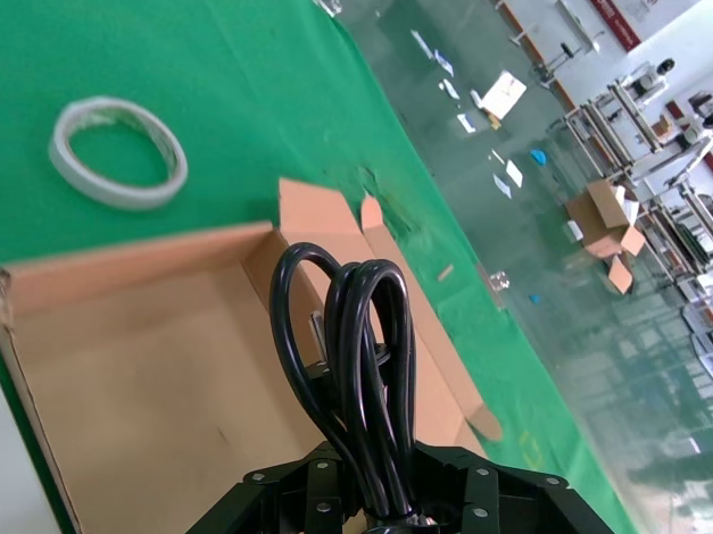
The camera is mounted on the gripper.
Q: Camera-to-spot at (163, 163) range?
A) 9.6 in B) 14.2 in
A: B)
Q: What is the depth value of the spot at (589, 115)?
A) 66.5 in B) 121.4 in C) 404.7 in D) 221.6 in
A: D)
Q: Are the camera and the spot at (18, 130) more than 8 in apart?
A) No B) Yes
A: B)
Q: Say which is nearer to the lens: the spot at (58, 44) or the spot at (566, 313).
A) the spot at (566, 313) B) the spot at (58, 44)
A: B)
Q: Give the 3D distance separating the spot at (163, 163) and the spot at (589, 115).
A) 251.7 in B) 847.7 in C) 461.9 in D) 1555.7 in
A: A)
